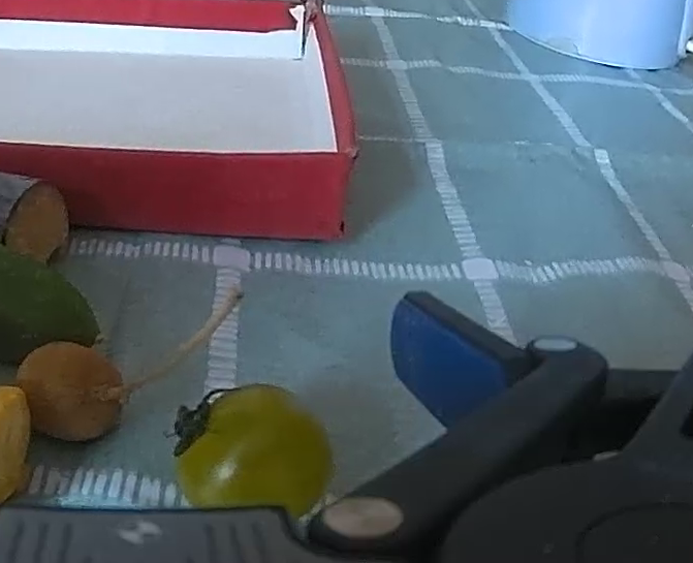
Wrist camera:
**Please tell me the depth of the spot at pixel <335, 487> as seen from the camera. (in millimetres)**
Looks like 195 millimetres.

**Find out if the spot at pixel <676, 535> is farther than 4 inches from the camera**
no

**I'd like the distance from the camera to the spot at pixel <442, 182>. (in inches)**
Around 13.3 inches.

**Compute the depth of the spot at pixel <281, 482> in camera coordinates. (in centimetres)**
Somewhere near 16.7 centimetres.

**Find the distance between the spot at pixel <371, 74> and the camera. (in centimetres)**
The spot at pixel <371, 74> sits about 43.4 centimetres away.

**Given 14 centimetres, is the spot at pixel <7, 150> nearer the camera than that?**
no

